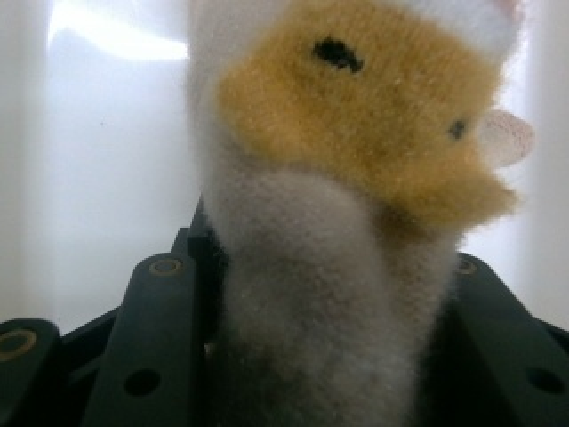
camera-nearest of the point at column 59, row 72 and the point at column 472, row 180: the point at column 472, row 180
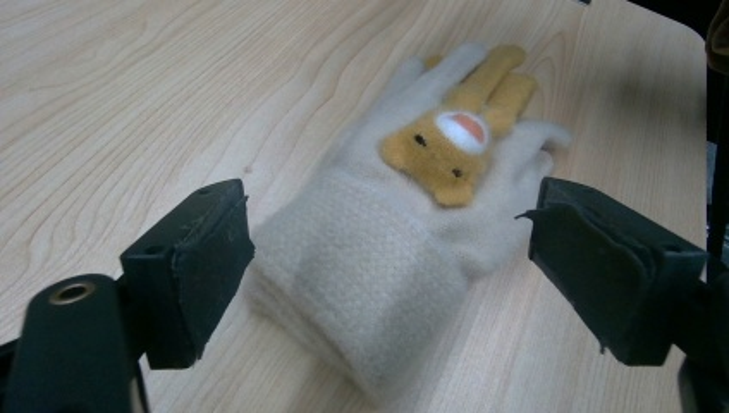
camera-nearest of the point at column 55, row 252 and the point at column 578, row 164: the point at column 55, row 252
